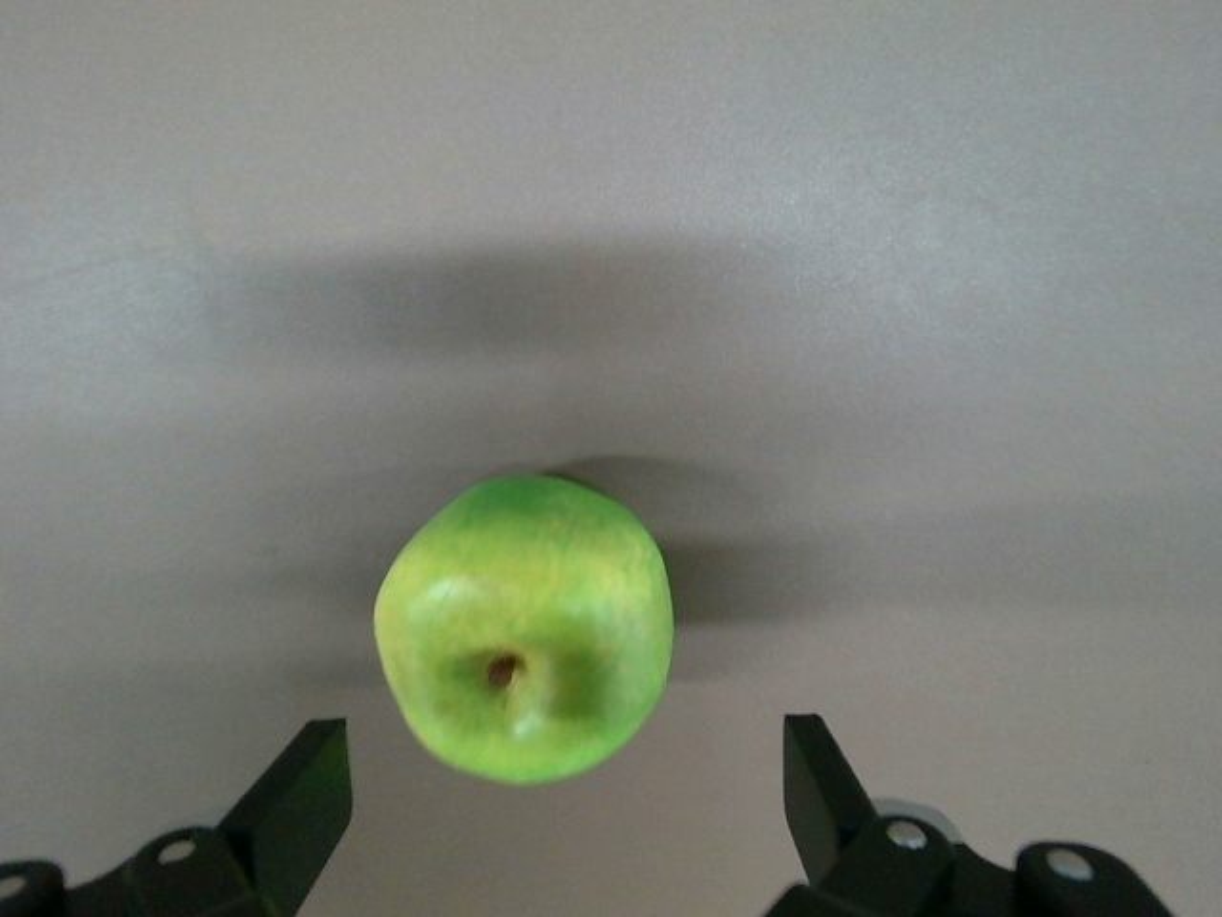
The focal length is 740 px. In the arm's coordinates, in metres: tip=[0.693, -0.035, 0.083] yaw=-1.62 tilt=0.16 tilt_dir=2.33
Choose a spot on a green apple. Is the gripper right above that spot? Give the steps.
Green apple: at (524, 621)
Spot straight below the gripper: (579, 685)
Error right in the picture ~ -0.013 m
Error up in the picture ~ 0.016 m
Picture right, in the arm's axes = (cos(yaw), sin(yaw)) = (cos(-1.62), sin(-1.62)) = (-0.049, -0.999)
Picture up, in the arm's axes = (-sin(yaw), cos(yaw)) = (0.999, -0.049)
Move = error right * picture right + error up * picture up = -0.013 * (-0.049, -0.999) + 0.016 * (0.999, -0.049) = (0.017, 0.012) m
Target = tip + move = (0.693, -0.035) + (0.017, 0.012) = (0.710, -0.023) m
Distance to move = sqrt(0.017**2 + 0.012**2) = 0.021 m
Lined up (within 0.02 m)? 0.021 >= 0.02, so no
